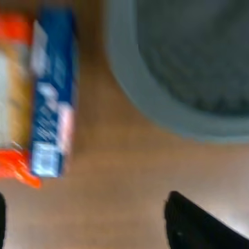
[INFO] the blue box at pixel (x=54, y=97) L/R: Left.
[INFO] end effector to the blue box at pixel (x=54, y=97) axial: 10.1 inches.
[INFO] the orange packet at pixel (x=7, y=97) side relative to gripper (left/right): Left.
